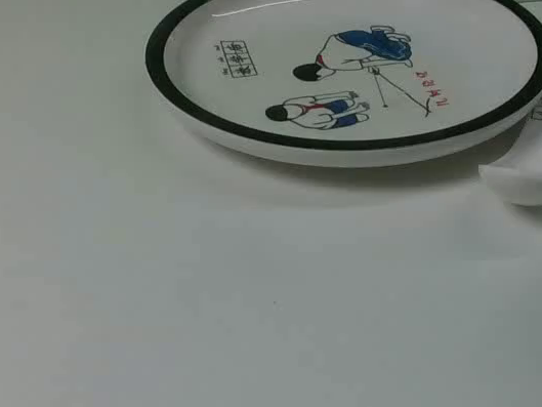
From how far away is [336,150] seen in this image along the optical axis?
36.0cm

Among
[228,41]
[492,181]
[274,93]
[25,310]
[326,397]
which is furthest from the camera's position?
[228,41]

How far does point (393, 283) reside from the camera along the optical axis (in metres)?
0.33

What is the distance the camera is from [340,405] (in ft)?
0.94

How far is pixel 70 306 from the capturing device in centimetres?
32.8

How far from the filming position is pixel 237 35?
47.7 centimetres

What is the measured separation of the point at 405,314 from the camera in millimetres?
318

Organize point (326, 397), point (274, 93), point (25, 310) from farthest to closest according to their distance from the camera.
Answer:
point (274, 93) > point (25, 310) > point (326, 397)

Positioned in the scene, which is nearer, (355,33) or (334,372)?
(334,372)

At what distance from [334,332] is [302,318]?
0.51 inches

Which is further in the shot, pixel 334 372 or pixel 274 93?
pixel 274 93

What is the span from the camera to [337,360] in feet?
0.99

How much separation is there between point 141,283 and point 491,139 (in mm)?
168

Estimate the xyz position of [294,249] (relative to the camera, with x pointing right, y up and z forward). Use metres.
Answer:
(0.009, -0.018, 0.350)

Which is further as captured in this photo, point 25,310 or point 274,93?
point 274,93

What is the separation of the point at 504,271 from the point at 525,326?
0.095 feet

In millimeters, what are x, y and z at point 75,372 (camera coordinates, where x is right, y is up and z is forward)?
(-64, -55, 301)

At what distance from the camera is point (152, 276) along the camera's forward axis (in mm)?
339

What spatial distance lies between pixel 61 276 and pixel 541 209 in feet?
0.61

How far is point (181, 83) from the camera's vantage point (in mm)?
431

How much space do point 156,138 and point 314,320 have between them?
0.14 meters

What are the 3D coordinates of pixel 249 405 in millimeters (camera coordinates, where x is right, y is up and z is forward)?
(-7, -63, 287)

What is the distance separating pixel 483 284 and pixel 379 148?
0.07 meters
